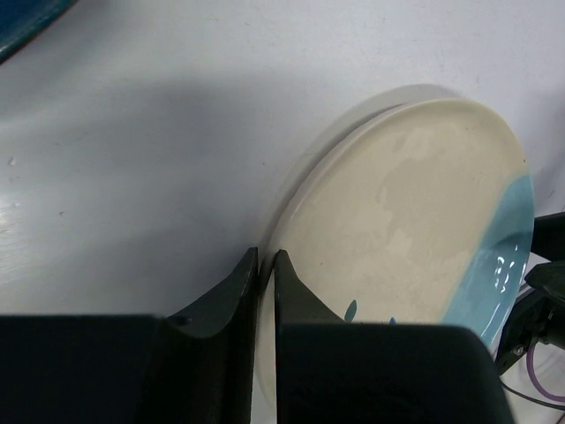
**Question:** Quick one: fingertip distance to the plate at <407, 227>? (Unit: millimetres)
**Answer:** 83mm from the fingertips.

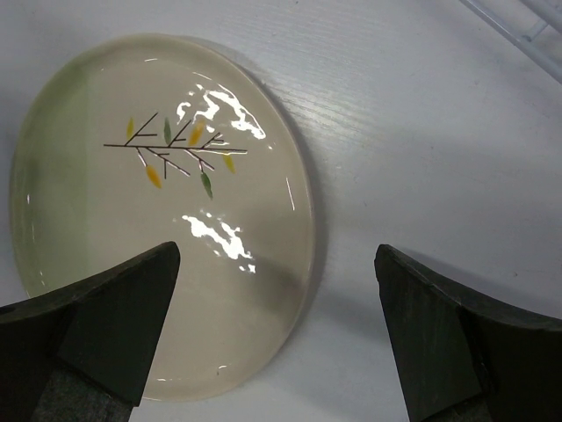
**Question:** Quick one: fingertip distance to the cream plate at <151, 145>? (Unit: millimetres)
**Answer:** 107mm from the fingertips.

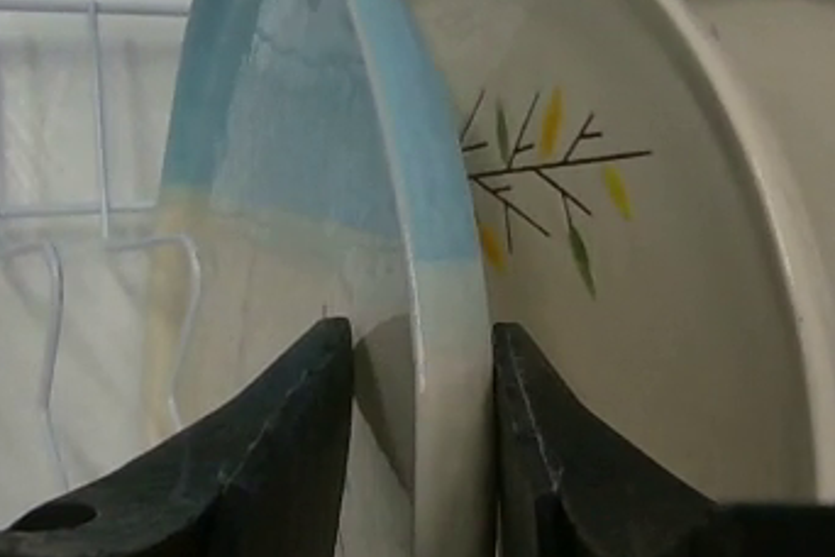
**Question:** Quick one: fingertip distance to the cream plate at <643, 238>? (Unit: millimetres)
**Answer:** 47mm from the fingertips.

